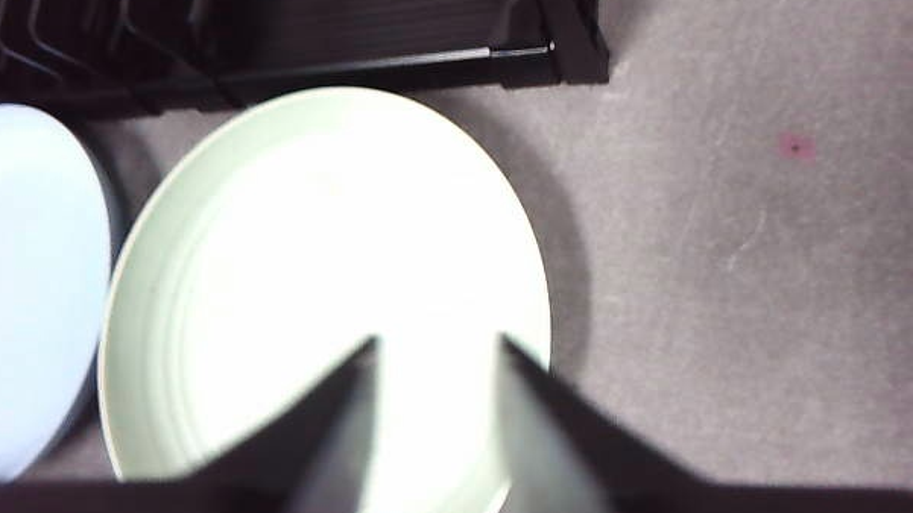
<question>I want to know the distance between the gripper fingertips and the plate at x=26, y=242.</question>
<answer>Something like 327 millimeters.</answer>
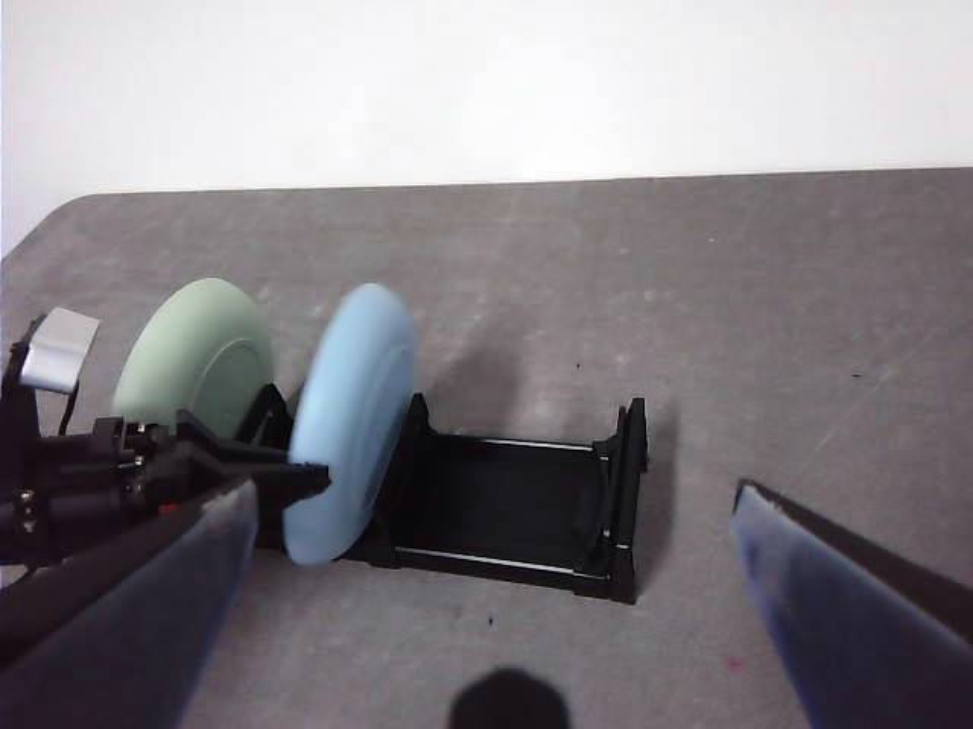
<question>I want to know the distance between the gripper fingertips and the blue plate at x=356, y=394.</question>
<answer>Something like 281 millimeters.</answer>
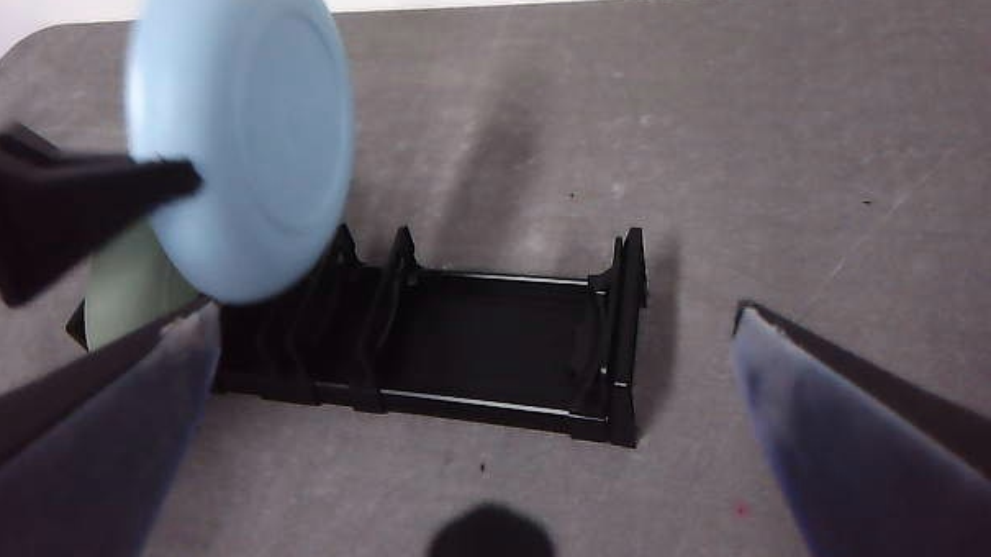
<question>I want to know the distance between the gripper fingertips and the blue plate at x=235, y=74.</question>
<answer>Something like 271 millimeters.</answer>
